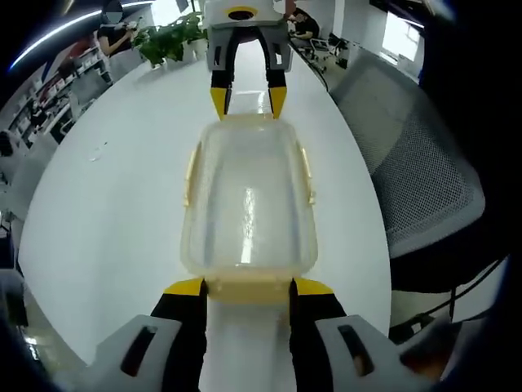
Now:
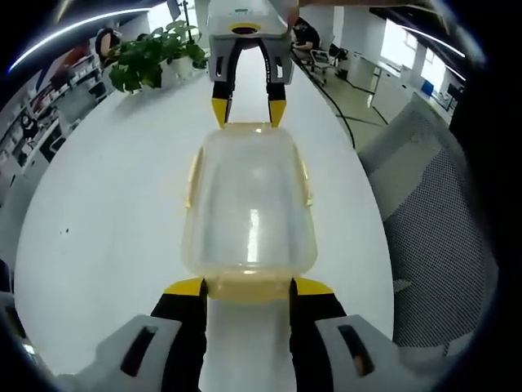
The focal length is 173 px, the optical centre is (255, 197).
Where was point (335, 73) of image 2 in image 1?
[336, 62]
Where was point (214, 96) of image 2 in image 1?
moved
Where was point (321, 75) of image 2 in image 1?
[321, 63]
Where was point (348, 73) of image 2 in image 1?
[348, 62]
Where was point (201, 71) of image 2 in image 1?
hidden
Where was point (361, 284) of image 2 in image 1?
[330, 147]
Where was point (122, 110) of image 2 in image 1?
[147, 79]
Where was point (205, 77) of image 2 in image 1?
hidden
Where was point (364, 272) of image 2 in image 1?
[331, 141]
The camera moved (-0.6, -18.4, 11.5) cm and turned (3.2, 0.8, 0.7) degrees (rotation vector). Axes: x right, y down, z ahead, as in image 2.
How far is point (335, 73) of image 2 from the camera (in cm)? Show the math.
Same point in image 1: (336, 62)
Lens distortion: too large to triangulate
Depth by eye ≈ 273.0 cm
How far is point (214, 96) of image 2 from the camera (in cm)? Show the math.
Same point in image 1: it moved, so can't triangulate
Depth by eye ≈ 18.5 cm
